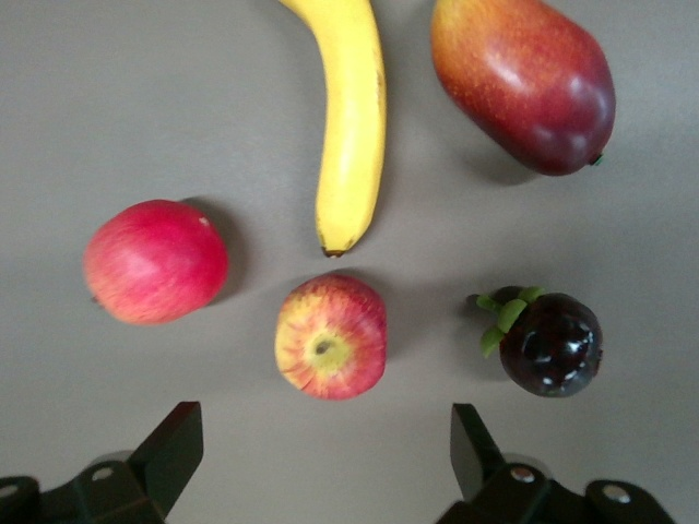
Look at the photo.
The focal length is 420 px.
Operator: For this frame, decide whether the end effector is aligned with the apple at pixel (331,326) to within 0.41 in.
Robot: no
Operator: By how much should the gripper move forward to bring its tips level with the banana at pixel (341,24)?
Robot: roughly 3.1 in
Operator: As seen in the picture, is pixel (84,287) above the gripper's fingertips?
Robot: yes
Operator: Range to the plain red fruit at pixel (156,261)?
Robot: roughly 9.0 in
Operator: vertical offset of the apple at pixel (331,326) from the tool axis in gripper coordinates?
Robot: up 0.9 in
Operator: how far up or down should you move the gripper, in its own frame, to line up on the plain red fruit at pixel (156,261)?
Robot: up 2.3 in
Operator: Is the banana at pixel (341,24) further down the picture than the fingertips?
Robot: no
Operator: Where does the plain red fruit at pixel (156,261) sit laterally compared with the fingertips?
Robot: left 3.8 in
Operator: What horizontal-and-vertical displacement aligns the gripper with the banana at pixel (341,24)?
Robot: right 0.2 in and up 7.3 in
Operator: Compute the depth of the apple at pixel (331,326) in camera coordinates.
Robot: roughly 9.3 in
